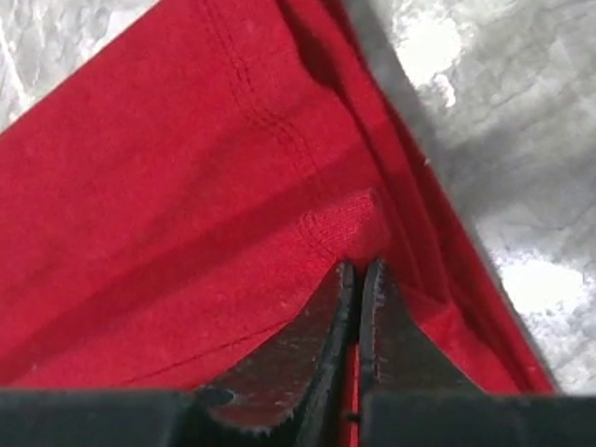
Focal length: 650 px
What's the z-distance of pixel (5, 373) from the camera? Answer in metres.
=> 0.275 metres, roughly.
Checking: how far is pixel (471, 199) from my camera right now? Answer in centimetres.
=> 17.3 centimetres or so.
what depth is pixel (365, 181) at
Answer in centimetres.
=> I'd say 17.6 centimetres.
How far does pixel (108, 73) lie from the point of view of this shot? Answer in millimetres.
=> Its depth is about 214 millimetres.
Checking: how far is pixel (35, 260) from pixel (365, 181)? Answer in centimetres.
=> About 13.7 centimetres, straight-line.
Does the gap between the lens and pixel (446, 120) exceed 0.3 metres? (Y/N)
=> N
